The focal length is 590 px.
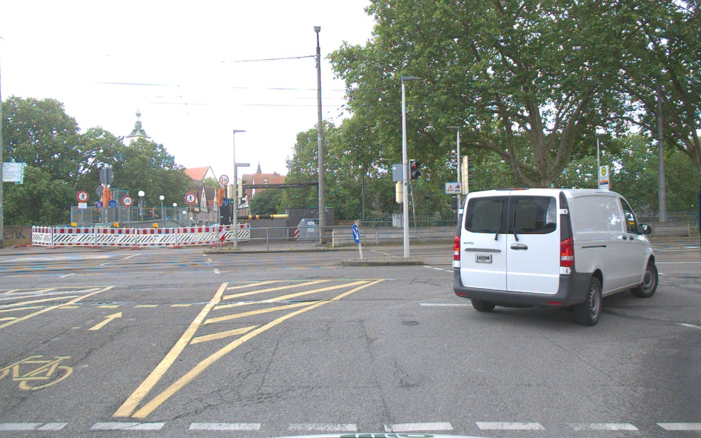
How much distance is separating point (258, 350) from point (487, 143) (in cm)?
3398

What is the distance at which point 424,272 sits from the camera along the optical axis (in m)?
15.1

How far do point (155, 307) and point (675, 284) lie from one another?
34.2 ft

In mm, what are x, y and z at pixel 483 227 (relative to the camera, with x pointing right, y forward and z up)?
(2015, 9332, -179)

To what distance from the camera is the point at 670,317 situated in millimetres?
9181

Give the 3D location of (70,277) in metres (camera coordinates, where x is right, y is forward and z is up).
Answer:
(-7.68, 15.84, -1.58)

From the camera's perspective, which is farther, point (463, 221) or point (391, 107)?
point (391, 107)

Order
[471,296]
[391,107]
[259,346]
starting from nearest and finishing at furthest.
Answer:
[259,346] → [471,296] → [391,107]

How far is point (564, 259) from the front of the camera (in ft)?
25.0

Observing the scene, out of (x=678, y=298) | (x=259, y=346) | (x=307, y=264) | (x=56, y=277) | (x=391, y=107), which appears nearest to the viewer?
(x=259, y=346)

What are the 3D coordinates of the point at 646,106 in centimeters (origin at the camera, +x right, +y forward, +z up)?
(1812, 3677, 649)

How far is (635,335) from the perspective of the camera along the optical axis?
7.87 m

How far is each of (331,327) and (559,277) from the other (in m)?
3.11

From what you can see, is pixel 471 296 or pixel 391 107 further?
pixel 391 107

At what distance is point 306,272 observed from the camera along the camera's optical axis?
15.4m

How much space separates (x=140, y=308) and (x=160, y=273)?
269 inches

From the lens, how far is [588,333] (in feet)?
26.1

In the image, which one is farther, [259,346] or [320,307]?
[320,307]

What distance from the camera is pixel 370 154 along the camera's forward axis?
3516 cm

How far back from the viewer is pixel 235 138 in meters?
26.6

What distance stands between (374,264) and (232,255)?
8.20 metres

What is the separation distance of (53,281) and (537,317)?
11.9m

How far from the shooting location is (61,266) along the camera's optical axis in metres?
19.6
